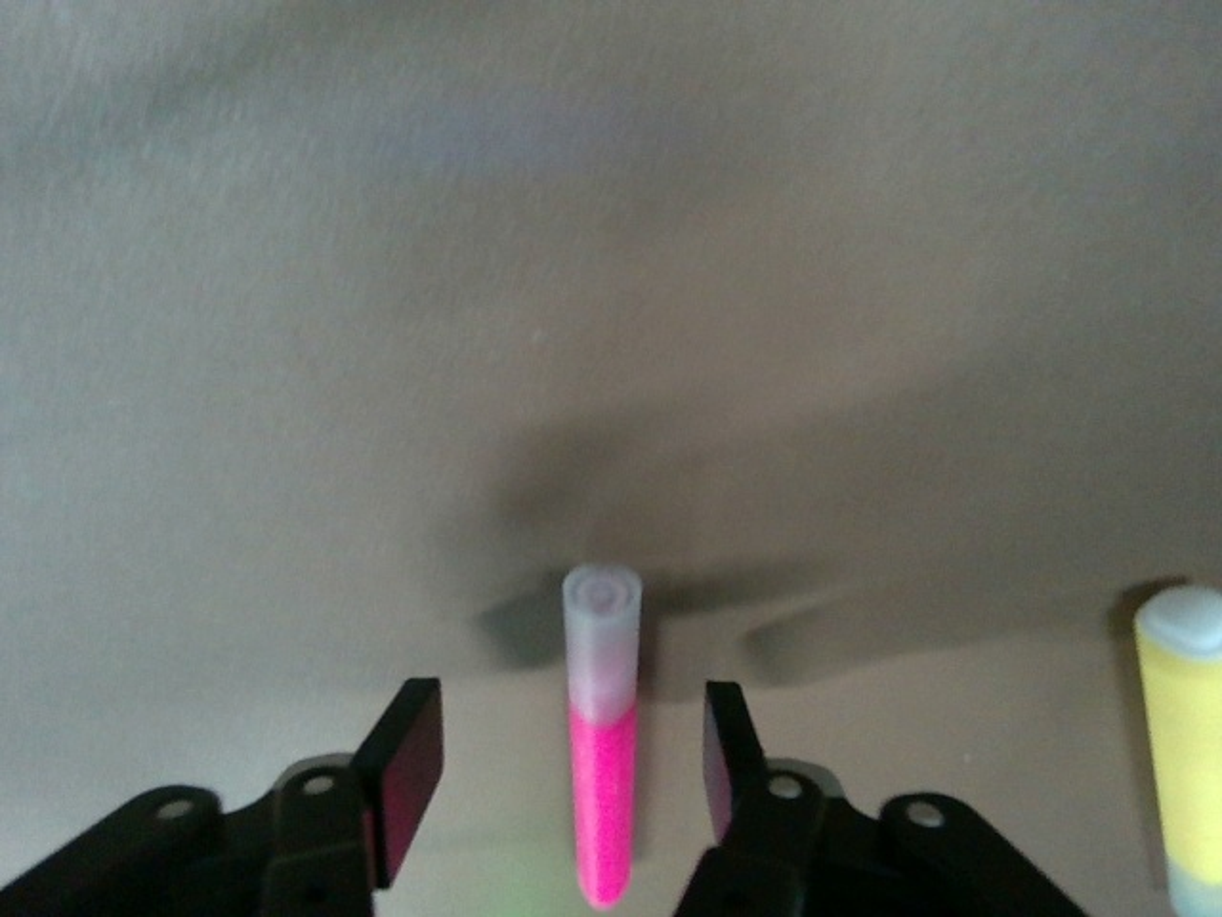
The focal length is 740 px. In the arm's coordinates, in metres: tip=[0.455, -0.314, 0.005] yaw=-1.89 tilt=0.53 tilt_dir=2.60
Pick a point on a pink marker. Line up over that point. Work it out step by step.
Pink marker: pixel (604, 765)
Spot straight below the gripper: (572, 733)
Error right in the image ≈ 0.007 m
Error up in the image ≈ -0.011 m
Image right, in the arm's axes = (cos(yaw), sin(yaw)) = (cos(-1.89), sin(-1.89)) = (-0.314, -0.949)
Image up, in the arm's axes = (-sin(yaw), cos(yaw)) = (0.949, -0.314)
Move = error right × image right + error up × image up = 0.007 × (-0.314, -0.949) + (-0.011) × (0.949, -0.314) = (-0.013, -0.003) m
Target = tip + move = (0.455, -0.314) + (-0.013, -0.003) = (0.442, -0.317) m
Distance to move = √((-0.013)² + (-0.003)²) = 0.013 m
Already lined up (within 0.02 m)? 0.013 < 0.02, so yes
